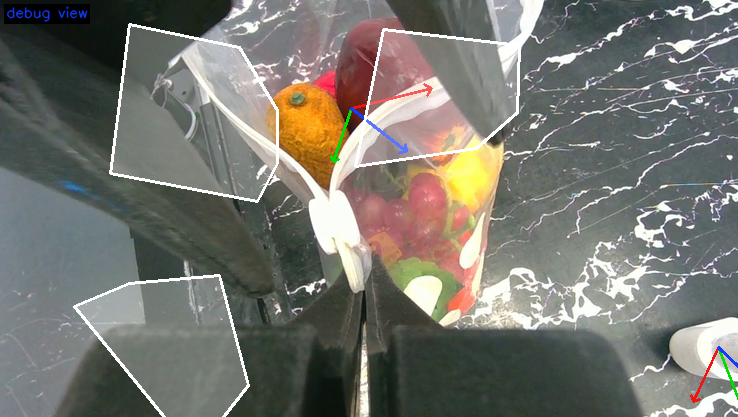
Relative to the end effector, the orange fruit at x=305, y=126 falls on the left.
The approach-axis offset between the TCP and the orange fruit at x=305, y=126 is 0.072 metres.
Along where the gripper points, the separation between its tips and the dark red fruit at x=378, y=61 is 0.094 metres.
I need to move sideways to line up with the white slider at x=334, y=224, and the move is 0.008 metres to the left.
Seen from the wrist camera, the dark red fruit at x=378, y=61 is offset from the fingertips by 0.008 metres to the right.
